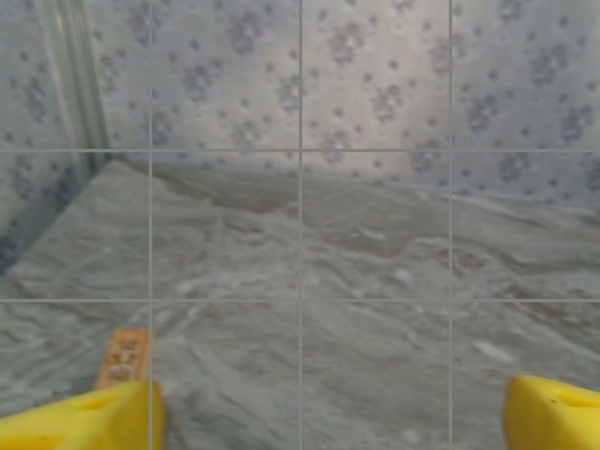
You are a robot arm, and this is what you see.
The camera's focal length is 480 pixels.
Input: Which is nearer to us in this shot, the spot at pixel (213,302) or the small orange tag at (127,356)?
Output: The small orange tag at (127,356), by the look of it.
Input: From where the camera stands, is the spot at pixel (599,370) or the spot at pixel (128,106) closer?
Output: Going with the spot at pixel (599,370).
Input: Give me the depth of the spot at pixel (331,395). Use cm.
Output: Roughly 35.4 centimetres.
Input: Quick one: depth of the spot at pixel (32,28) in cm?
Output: 51.8 centimetres from the camera.
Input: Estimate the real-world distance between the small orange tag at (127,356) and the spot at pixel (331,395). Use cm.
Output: Straight line: 15.4 centimetres.
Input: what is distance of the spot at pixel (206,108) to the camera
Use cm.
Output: It's about 60.9 centimetres away.
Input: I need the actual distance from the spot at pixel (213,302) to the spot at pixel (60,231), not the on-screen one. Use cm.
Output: 19.3 centimetres
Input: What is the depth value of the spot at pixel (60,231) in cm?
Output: I'd say 49.9 centimetres.
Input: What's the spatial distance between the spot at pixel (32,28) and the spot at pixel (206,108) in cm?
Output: About 20.0 centimetres, straight-line.
